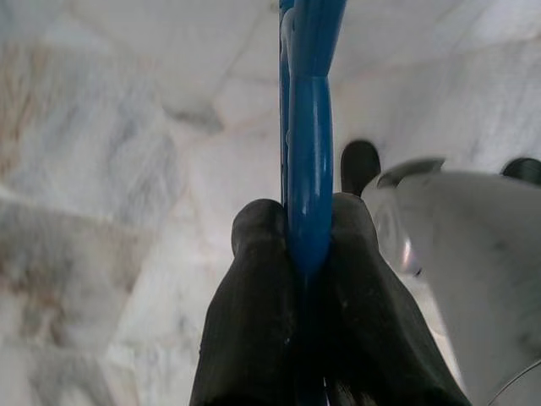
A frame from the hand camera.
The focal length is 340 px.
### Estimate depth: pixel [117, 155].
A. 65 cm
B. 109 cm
A

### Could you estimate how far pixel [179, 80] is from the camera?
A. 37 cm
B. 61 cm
B

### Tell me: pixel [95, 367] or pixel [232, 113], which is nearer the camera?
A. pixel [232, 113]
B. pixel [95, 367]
A

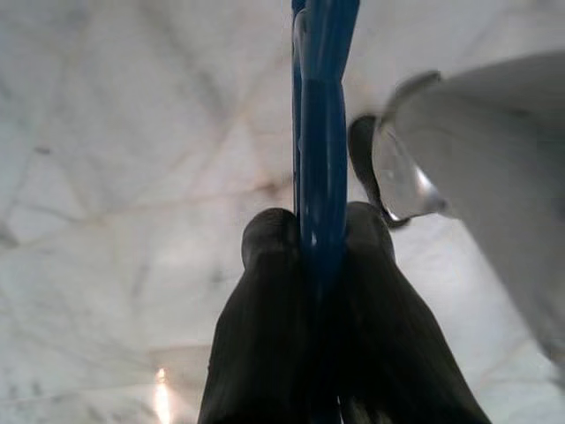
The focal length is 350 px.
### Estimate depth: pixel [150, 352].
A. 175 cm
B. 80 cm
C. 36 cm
B

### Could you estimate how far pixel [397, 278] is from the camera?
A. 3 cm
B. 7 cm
B

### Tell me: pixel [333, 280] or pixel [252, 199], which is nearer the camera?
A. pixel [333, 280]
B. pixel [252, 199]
A

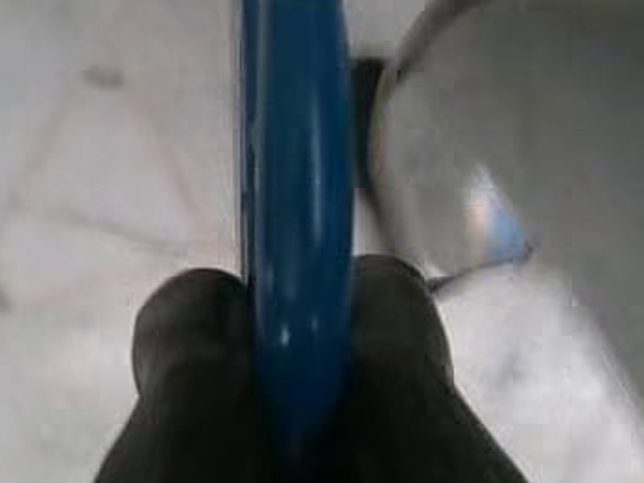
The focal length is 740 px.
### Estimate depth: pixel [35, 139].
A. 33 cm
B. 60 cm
B

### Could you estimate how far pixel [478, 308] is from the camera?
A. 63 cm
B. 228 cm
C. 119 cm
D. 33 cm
A

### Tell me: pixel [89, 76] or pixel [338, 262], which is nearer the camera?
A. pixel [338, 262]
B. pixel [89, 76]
A

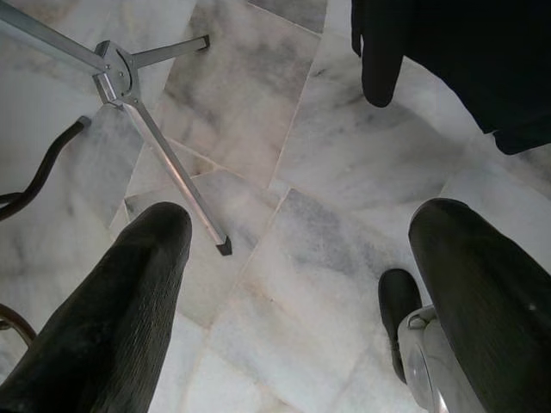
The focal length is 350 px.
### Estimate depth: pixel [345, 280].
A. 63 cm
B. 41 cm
A

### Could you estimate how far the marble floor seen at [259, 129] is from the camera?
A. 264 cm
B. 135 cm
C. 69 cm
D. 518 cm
C

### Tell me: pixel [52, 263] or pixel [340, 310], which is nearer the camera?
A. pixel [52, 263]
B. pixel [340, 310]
B

